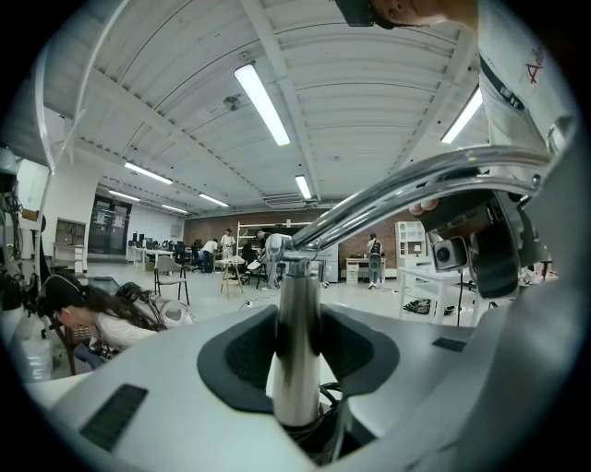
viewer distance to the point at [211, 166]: 263 centimetres.
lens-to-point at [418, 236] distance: 366 centimetres.
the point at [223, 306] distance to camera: 202 centimetres.
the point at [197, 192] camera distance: 399 centimetres.
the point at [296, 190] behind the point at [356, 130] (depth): 250 centimetres.
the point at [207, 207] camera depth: 469 centimetres.
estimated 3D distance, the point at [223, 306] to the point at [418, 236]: 563 centimetres.
